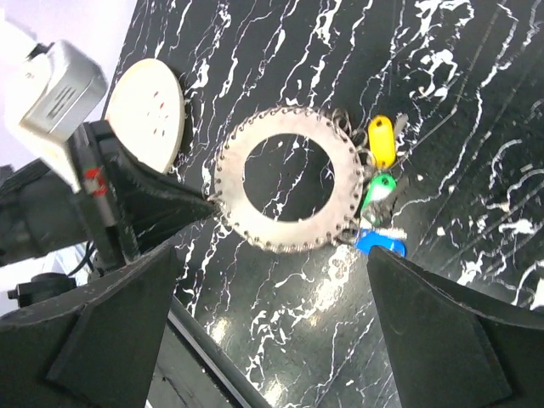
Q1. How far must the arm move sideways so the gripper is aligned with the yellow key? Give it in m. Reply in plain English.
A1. My estimate is 0.095 m to the right.

